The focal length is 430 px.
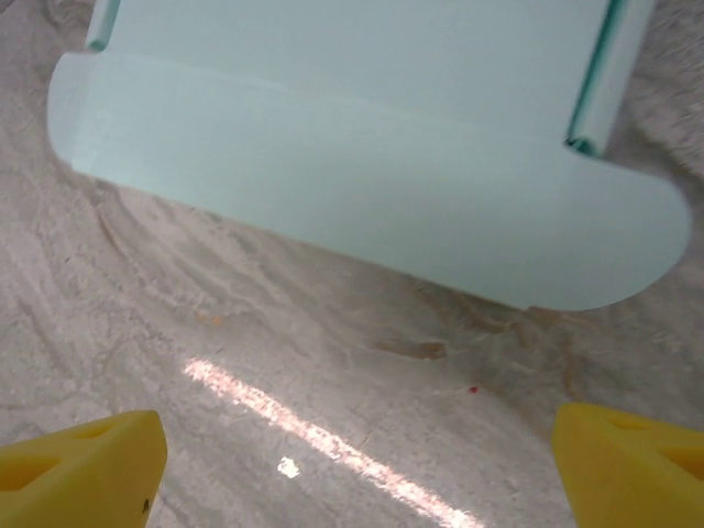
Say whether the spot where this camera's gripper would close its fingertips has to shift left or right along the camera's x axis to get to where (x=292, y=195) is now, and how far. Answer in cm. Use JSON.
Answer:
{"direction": "left", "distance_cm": 1.8}

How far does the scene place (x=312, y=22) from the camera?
0.116 m

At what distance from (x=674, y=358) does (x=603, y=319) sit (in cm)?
2.2

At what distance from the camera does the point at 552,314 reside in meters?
0.137

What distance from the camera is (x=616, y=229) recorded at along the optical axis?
3.83 inches

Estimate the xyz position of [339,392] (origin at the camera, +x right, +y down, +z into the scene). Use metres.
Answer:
(-0.005, 0.046, 0.155)

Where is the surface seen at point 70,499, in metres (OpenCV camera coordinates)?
(-0.044, 0.037, 0.066)

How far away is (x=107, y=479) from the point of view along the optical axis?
0.246 ft

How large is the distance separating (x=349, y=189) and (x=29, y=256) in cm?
17.1

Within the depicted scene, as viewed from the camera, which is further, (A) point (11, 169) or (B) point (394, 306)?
(A) point (11, 169)

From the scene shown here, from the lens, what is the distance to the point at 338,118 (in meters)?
0.113

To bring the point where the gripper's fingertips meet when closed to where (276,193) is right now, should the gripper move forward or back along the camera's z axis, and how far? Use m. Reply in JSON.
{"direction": "forward", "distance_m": 0.025}

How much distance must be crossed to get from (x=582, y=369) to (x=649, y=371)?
0.019 metres

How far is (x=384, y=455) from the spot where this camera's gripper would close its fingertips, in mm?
65

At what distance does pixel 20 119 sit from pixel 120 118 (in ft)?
0.364

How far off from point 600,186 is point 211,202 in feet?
0.331

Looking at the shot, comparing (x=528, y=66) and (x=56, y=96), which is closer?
(x=528, y=66)

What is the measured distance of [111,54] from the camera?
135 millimetres

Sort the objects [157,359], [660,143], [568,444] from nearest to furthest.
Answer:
1. [568,444]
2. [660,143]
3. [157,359]

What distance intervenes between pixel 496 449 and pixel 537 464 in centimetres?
1.3

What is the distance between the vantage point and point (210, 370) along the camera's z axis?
169 millimetres

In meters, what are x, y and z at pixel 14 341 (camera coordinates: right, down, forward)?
(-0.156, 0.036, 0.196)

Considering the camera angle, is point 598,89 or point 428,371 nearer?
point 598,89

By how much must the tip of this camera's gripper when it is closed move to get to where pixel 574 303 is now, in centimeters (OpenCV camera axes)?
(5.1, -2.6, 0.7)

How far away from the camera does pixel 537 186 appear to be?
0.101 m

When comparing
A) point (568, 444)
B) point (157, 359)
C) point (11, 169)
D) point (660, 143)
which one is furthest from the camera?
point (11, 169)

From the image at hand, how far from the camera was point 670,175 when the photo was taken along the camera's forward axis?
0.425 feet
